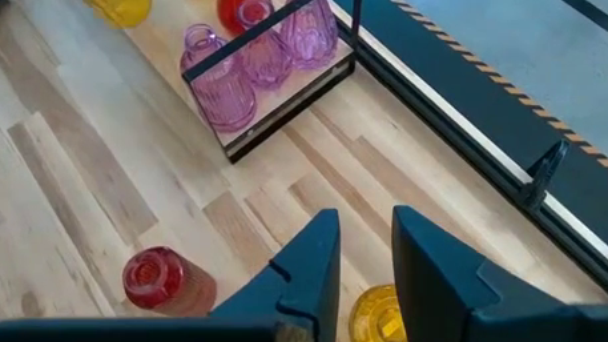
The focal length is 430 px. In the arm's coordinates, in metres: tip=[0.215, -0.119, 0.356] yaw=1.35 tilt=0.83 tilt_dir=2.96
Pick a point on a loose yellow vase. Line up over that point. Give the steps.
Loose yellow vase: at (377, 328)
Going straight down, the gripper lands at: (352, 330)
Gap right in the picture ≈ 0.021 m
Gap up in the picture ≈ 0.002 m
Picture right, in the arm's axes = (cos(yaw), sin(yaw)) = (cos(1.35), sin(1.35)) = (0.219, 0.976)
Picture up, in the arm's axes = (-sin(yaw), cos(yaw)) = (-0.976, 0.219)
Move = gap right * picture right + gap up * picture up = 0.021 * (0.219, 0.976) + 0.002 * (-0.976, 0.219) = (0.003, 0.021) m
Goal = tip + move = (0.215, -0.119) + (0.003, 0.021) = (0.218, -0.098) m
Length of the move = sqrt(0.003^2 + 0.021^2) = 0.021 m
Already lined up (within 0.02 m)? 0.021 >= 0.02, so no
